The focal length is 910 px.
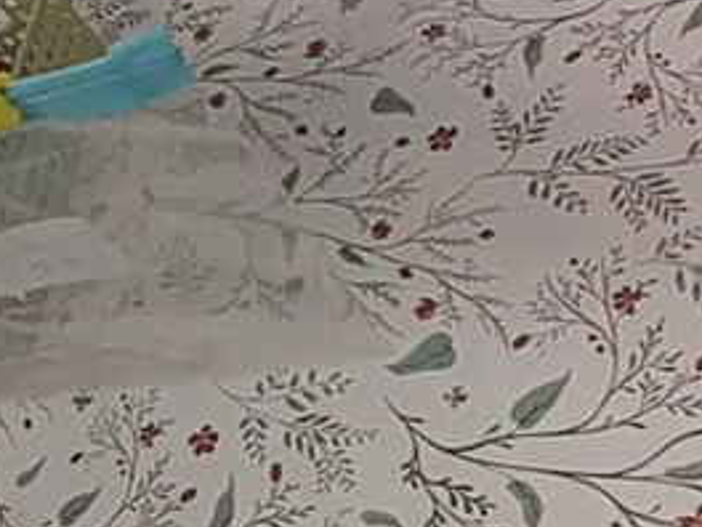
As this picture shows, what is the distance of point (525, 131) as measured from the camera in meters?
0.460

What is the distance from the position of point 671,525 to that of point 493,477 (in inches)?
3.14

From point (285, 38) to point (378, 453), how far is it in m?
0.295

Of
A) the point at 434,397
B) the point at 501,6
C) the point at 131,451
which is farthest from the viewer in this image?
the point at 501,6

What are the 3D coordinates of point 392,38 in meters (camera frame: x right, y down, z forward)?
(0.026, -0.135, 0.536)

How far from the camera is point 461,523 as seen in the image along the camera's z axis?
0.373 metres

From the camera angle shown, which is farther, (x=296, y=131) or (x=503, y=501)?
(x=296, y=131)

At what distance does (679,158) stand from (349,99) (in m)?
0.200

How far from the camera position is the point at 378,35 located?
1.784ft

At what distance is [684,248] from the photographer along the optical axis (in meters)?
0.389

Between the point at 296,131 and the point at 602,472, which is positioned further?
the point at 296,131

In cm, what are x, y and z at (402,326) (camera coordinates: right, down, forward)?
(2.5, 3.0, 43.6)

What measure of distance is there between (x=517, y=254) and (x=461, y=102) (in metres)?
0.106

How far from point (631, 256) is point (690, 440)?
91mm

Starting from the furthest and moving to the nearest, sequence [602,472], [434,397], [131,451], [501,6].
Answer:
[501,6] → [131,451] → [434,397] → [602,472]

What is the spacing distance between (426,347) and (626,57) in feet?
0.606

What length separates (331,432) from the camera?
422mm

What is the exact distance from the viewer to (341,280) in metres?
0.464

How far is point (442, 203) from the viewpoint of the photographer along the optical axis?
461 millimetres

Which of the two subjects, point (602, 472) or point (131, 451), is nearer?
point (602, 472)

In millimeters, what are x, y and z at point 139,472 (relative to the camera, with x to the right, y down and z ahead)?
(-108, 110, 457)

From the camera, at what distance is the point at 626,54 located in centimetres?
45.5

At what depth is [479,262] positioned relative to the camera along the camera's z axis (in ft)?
1.423
